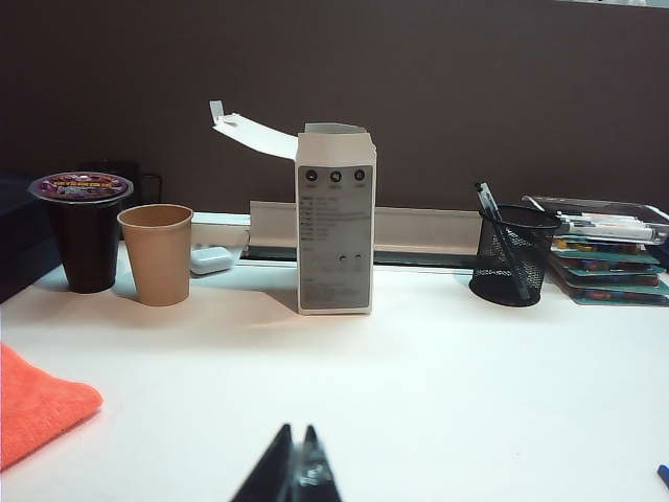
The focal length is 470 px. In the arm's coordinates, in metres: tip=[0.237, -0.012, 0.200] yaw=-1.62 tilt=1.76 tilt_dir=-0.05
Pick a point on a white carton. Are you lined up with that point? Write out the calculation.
White carton: pixel (335, 224)
Going straight down, the gripper lands: below the picture
Gap right in the picture ≈ 0.002 m
Gap up in the picture ≈ 0.376 m
Picture right, in the arm's axes = (cos(yaw), sin(yaw)) = (cos(-1.62), sin(-1.62)) = (-0.049, -0.999)
Picture up, in the arm's axes = (-sin(yaw), cos(yaw)) = (0.999, -0.049)
Move = gap right * picture right + gap up * picture up = 0.002 * (-0.049, -0.999) + 0.376 * (0.999, -0.049) = (0.376, -0.020) m
New position = tip + move = (0.237, -0.012) + (0.376, -0.020) = (0.613, -0.032) m
Distance to move = sqrt(0.376^2 + (-0.020)^2) = 0.377 m
Lined up (within 0.02 m)? 0.377 >= 0.02, so no
